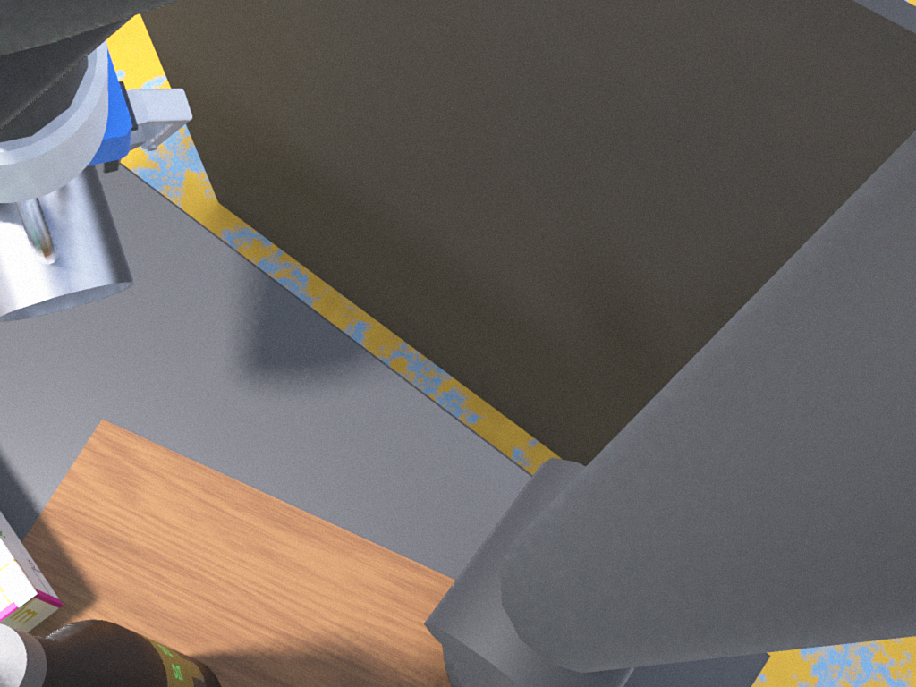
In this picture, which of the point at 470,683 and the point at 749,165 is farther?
the point at 749,165

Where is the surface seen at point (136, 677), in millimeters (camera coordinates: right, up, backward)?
(-136, -141, -392)

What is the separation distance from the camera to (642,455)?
183 millimetres

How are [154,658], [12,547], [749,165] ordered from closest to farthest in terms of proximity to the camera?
1. [154,658]
2. [12,547]
3. [749,165]

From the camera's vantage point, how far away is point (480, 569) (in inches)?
14.93

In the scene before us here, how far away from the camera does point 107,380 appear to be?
611mm

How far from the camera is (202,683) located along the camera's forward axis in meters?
0.486

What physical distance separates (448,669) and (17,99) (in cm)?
39.0

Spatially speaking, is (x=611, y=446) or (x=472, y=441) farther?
(x=472, y=441)

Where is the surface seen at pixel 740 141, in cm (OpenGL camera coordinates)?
(22.1, 15.8, -72.6)

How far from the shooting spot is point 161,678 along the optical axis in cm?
41.4

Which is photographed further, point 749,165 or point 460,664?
point 749,165

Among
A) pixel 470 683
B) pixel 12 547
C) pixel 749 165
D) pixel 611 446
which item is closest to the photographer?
pixel 611 446

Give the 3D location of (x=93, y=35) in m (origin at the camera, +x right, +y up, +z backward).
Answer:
(-0.082, 0.069, -0.209)

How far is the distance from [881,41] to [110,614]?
58.4cm

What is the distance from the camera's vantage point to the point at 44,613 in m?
0.538

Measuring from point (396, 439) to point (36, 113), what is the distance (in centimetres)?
36.8

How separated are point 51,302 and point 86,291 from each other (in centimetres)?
1.8

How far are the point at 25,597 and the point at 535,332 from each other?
32.67 inches

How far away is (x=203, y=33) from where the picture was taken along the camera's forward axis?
4.083 feet

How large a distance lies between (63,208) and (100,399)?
197 mm

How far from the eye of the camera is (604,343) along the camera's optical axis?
3.746 ft

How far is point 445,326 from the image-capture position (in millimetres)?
1463
